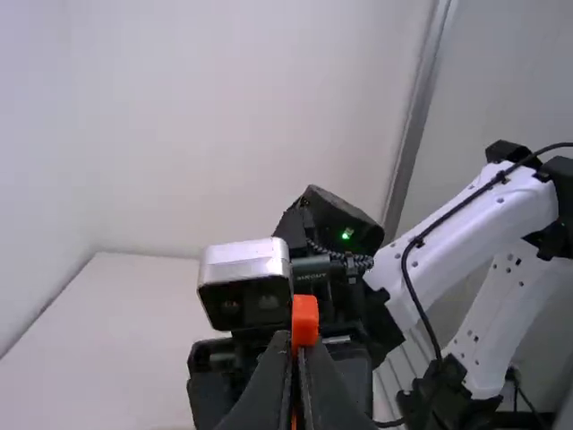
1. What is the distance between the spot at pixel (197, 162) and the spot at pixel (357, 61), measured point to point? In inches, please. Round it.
Between the spot at pixel (197, 162) and the spot at pixel (357, 61), the distance is 18 inches.
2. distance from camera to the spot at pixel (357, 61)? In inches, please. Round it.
The distance from the camera to the spot at pixel (357, 61) is 32 inches.
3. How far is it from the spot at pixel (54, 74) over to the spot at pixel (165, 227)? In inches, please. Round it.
Measured point to point, the spot at pixel (54, 74) and the spot at pixel (165, 227) are 16 inches apart.
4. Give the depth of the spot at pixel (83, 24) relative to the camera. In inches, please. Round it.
The camera depth at the spot at pixel (83, 24) is 29 inches.
